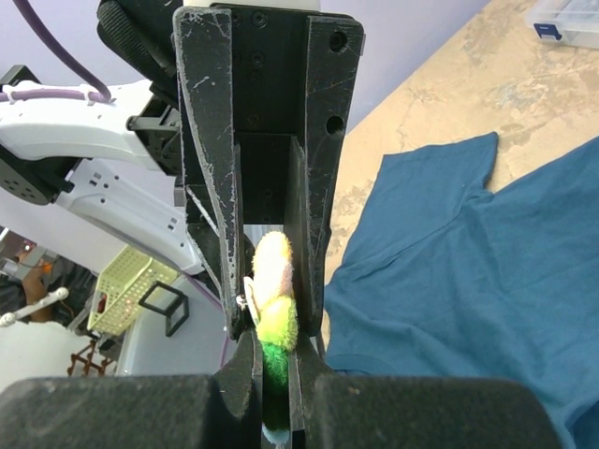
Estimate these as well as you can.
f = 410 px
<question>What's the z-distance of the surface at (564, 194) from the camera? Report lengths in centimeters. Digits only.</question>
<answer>38.6</answer>
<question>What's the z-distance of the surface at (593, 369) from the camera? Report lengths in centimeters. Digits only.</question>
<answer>28.9</answer>
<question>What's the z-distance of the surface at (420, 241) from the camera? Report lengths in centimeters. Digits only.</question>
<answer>48.4</answer>
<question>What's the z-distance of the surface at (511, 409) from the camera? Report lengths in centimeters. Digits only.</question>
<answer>3.3</answer>
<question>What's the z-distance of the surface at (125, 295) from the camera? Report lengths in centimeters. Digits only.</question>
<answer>99.7</answer>
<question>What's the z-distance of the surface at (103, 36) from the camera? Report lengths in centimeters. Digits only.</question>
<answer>24.5</answer>
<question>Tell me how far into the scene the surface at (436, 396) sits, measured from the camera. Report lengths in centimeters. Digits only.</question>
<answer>3.3</answer>
